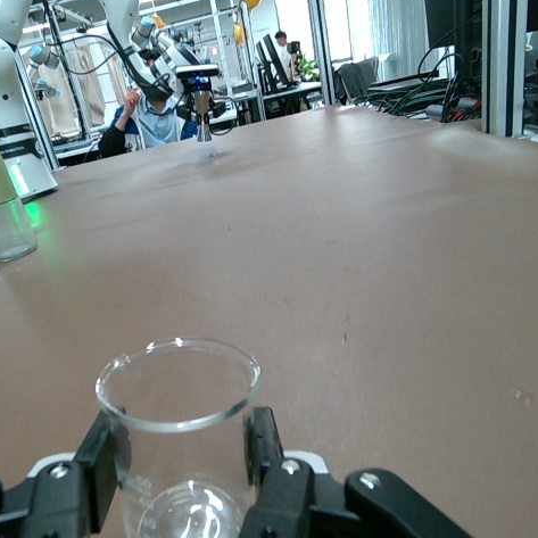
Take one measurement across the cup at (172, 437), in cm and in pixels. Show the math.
True size ≈ 4.1 cm
Opposite edges: (114, 437), (246, 437)
Apparent size = 246 - 114 = 132 px
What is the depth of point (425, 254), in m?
0.379
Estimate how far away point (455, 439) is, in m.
0.202
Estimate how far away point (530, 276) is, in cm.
31.1
